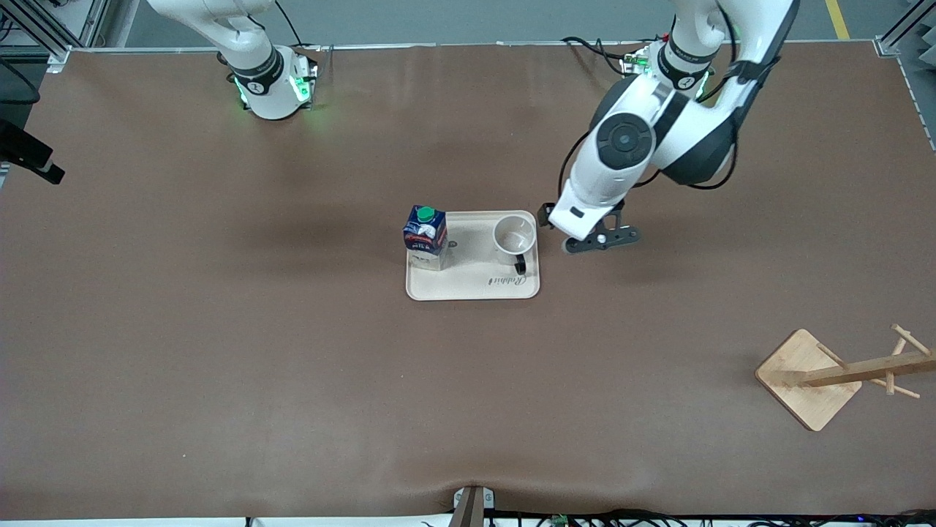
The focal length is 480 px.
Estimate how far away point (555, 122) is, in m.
1.264
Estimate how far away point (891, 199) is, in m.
1.171
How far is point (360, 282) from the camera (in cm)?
112.2
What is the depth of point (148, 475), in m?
0.981
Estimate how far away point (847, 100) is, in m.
1.282
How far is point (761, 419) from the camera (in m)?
0.999
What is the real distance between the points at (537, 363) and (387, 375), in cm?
32.6
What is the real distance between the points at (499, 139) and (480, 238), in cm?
27.8
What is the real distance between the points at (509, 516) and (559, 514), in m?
0.098
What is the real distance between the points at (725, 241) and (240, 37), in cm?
119.5
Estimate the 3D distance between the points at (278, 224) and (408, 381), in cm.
50.5
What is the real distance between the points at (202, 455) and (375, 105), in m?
0.923
